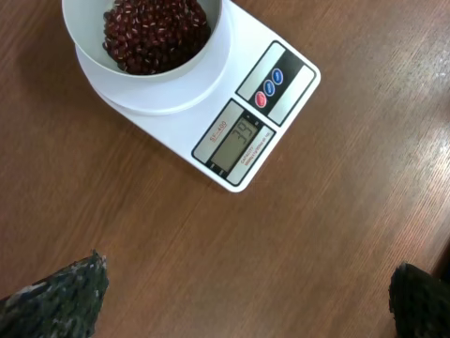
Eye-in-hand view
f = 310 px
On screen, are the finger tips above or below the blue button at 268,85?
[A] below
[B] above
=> A
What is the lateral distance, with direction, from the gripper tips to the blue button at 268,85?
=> Right 1.5 cm.
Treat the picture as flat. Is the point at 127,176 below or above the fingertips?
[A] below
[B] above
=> B
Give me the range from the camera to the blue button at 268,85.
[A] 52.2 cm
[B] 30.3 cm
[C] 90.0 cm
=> B
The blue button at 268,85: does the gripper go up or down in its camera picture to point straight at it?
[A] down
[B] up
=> B
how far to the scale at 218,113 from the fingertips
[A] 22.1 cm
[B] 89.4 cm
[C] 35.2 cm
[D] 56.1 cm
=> A
